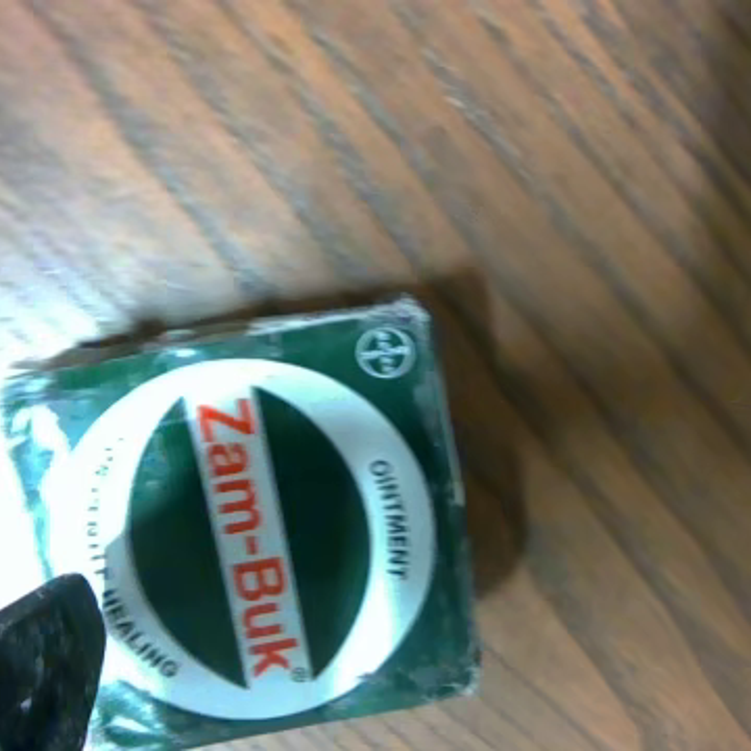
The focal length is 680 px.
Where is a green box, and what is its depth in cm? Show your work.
Position in the image: (236, 457)
Endpoints: (44, 564), (460, 489)
Span in pixels = √((460 - 44)² + (564 - 489)²) = 423 px
Real span ≈ 6.1 cm
Depth = focal length · real span / span in pixels = 680 · 6.1 / 423 = 9.8 cm
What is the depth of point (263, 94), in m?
0.116
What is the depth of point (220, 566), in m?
0.098
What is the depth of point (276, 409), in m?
0.096
